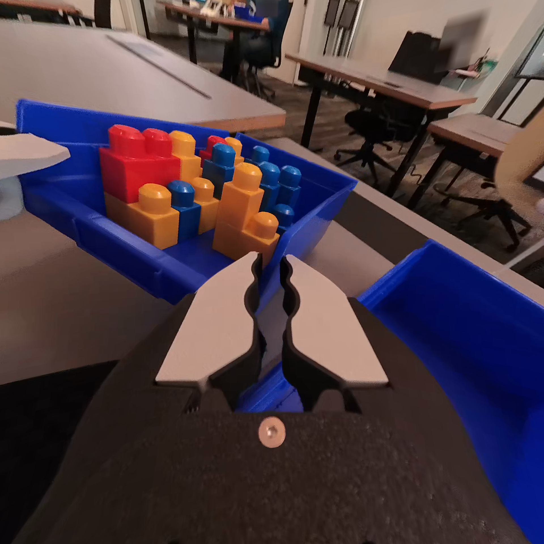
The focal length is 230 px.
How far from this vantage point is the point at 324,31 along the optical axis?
3.965m

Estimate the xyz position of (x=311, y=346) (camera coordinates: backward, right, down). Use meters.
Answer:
(-0.073, 0.013, 0.024)

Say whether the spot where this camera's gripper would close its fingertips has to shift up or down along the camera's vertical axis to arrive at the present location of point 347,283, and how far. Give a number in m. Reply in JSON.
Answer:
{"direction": "down", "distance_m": 0.026}

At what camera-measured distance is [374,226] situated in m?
0.459

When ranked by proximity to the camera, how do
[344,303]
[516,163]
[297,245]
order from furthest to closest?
[516,163] > [297,245] > [344,303]

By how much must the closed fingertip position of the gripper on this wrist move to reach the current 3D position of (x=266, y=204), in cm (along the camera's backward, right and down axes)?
(-12.8, -0.6, -7.2)

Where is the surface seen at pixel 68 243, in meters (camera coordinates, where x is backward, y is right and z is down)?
(-0.318, -0.283, -0.040)

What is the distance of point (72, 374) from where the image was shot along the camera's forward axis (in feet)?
0.664

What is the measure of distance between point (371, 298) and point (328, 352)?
172 millimetres

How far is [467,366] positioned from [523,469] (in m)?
0.098

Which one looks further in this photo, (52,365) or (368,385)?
(52,365)

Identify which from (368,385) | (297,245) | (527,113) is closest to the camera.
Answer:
(368,385)

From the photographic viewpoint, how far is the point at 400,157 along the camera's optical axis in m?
2.773

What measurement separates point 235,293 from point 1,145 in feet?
0.604

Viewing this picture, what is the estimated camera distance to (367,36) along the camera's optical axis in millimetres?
3757

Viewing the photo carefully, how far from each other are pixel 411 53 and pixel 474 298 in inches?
106.69

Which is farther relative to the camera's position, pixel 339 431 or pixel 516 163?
pixel 516 163

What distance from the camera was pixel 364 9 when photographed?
3676 millimetres

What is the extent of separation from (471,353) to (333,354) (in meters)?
0.323

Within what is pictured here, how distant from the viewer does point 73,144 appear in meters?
0.185

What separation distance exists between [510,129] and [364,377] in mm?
2193

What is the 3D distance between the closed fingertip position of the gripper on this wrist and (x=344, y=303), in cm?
6.4

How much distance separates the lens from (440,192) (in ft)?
7.296

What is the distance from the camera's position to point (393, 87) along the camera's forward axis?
140.1cm

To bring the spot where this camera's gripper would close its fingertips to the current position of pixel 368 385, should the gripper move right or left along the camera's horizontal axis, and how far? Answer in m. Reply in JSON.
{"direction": "right", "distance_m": 0.027}

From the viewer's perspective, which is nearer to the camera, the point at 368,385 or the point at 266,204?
the point at 368,385

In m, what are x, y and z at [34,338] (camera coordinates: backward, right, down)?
(-0.234, -0.243, 0.068)
